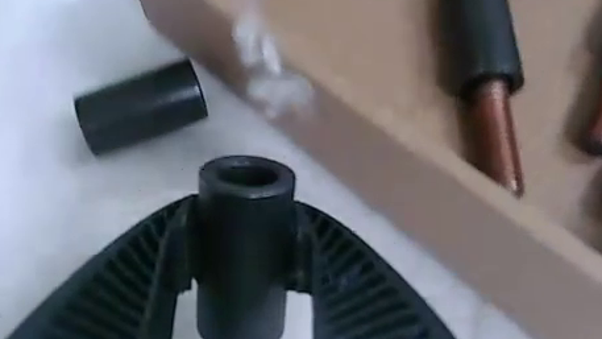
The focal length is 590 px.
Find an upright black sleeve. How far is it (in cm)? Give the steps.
Position in the image: (244, 253)
Opposite edges: (200, 254), (294, 254)
Span in the image = 294 - 200 = 94 px
Actual span ≈ 1.8 cm
Distance from the camera = focal length * actual span / span in the image = 590 * 1.8 / 94 = 11.3 cm
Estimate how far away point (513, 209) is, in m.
0.117
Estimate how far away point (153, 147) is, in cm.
16.8
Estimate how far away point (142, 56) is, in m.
0.181
